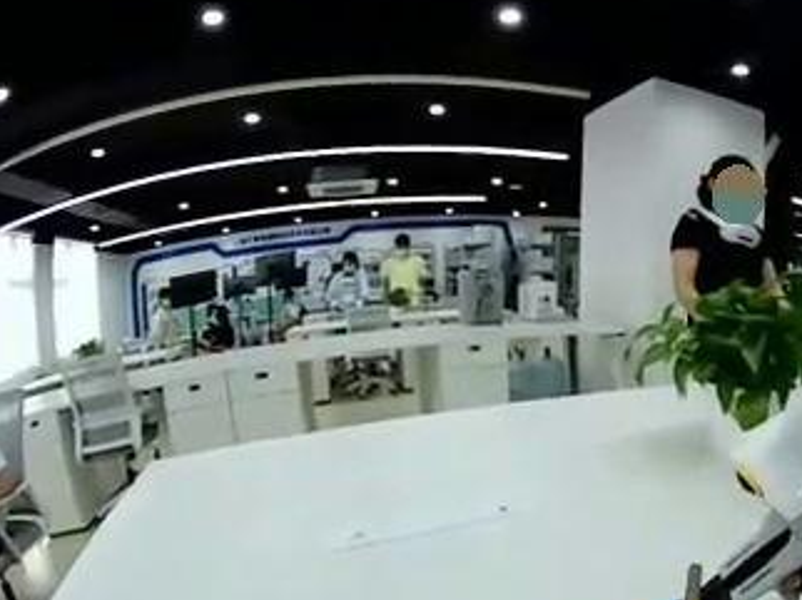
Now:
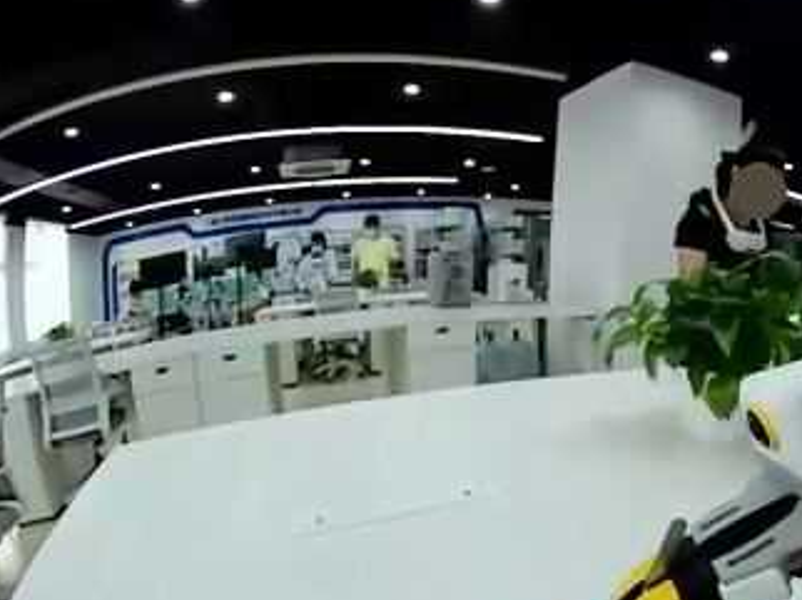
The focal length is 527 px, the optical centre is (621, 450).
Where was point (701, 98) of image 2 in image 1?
[723, 113]
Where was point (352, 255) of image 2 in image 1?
[382, 273]
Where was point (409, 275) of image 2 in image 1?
[440, 293]
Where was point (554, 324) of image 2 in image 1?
[585, 342]
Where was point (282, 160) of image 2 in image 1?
[310, 180]
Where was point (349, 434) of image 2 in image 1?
[385, 451]
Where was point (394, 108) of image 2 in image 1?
[420, 128]
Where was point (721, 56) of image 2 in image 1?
[741, 70]
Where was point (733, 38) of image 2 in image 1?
[753, 52]
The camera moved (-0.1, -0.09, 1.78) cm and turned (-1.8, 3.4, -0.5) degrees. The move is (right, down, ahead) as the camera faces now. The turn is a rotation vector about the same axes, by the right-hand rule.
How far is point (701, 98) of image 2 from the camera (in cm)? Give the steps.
Same point in image 1: (723, 113)
Lens distortion: too large to triangulate
Depth ≈ 288.1 cm
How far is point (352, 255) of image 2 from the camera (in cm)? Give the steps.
Same point in image 1: (382, 273)
Lens distortion: too large to triangulate
Depth ≈ 466.5 cm
